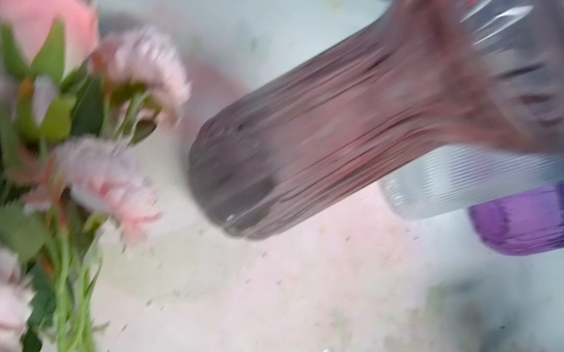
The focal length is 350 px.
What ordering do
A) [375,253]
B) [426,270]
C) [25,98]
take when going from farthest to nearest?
1. [426,270]
2. [375,253]
3. [25,98]

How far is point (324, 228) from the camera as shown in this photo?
37.0 cm

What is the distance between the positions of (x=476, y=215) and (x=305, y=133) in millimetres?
377

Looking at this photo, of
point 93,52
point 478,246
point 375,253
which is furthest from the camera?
point 478,246

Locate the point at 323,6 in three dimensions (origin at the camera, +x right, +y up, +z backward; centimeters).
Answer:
(5.0, 20.7, -47.8)

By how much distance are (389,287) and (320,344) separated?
0.371 feet

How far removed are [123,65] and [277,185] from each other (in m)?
0.128

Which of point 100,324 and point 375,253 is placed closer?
point 100,324

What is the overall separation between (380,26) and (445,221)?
1.201ft

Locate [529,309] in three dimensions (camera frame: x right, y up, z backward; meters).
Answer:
(0.341, -0.177, -0.561)

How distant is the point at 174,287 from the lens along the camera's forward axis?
262 millimetres

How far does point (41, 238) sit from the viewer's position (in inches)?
6.67

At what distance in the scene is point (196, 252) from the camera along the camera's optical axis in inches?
11.04

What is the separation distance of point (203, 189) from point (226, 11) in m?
0.198

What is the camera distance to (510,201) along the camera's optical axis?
1.535ft

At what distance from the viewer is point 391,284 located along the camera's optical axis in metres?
0.407

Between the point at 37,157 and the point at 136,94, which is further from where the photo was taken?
the point at 136,94

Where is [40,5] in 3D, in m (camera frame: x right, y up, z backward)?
(-0.143, 0.095, -0.188)

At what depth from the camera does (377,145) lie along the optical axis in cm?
21.1

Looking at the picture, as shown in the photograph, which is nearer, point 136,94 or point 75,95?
point 75,95

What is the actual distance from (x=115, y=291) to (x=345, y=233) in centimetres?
23.7

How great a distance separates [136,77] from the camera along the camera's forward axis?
0.229 meters

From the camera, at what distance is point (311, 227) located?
36.0cm
